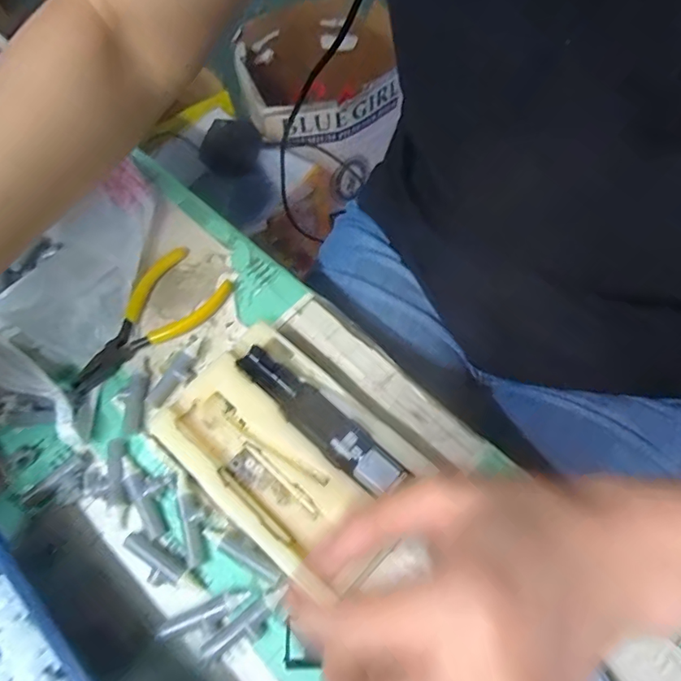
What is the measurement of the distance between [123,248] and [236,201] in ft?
1.353

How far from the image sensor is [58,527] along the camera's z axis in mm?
275

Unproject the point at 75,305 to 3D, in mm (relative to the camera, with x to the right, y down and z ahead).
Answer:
(-163, -22, 299)

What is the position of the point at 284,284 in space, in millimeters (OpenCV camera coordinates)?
(-38, -38, 331)

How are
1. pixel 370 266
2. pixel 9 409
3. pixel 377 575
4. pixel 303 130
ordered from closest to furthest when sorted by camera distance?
pixel 377 575 < pixel 9 409 < pixel 370 266 < pixel 303 130

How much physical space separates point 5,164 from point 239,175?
558mm

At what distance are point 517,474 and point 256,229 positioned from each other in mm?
517

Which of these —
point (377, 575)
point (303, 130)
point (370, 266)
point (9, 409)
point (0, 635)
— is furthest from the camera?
point (303, 130)

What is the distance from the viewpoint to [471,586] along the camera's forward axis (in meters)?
0.135

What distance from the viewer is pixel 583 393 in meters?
0.351

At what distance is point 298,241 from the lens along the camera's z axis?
2.646 ft

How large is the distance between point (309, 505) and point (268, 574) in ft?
0.126

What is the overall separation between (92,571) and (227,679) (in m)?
0.090

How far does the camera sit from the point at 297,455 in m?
0.261

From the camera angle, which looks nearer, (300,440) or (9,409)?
(300,440)

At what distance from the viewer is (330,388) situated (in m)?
0.279

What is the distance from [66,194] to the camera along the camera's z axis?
26.5 centimetres

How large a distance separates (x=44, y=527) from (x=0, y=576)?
0.103ft

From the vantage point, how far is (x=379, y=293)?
14.71 inches

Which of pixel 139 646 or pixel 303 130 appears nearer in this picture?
pixel 139 646

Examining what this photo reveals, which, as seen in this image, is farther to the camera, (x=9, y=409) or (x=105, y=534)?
(x=9, y=409)

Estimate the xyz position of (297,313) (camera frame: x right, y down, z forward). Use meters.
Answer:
(-0.028, -0.018, 0.322)

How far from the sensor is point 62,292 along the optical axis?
29.6 cm
